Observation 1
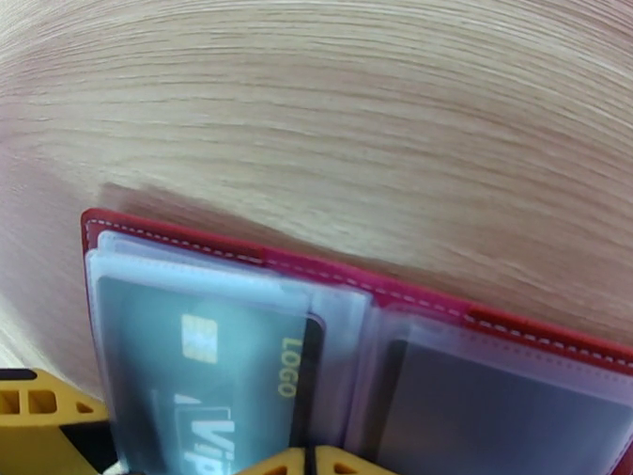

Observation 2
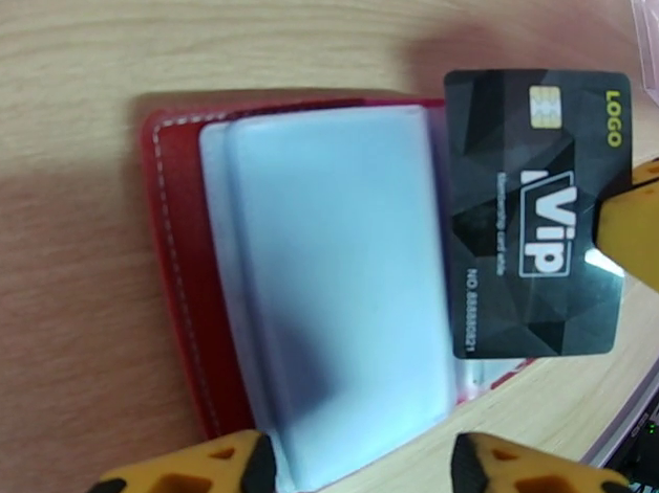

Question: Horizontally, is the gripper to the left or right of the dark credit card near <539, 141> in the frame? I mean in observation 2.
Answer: left

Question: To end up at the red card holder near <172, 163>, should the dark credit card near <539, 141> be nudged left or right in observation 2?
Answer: left

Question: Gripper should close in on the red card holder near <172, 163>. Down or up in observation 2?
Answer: up

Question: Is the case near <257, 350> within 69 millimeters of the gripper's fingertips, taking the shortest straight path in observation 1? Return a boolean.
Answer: true

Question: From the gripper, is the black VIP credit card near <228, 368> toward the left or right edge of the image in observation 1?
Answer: left

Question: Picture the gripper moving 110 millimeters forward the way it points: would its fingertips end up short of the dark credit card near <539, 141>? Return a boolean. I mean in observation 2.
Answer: false

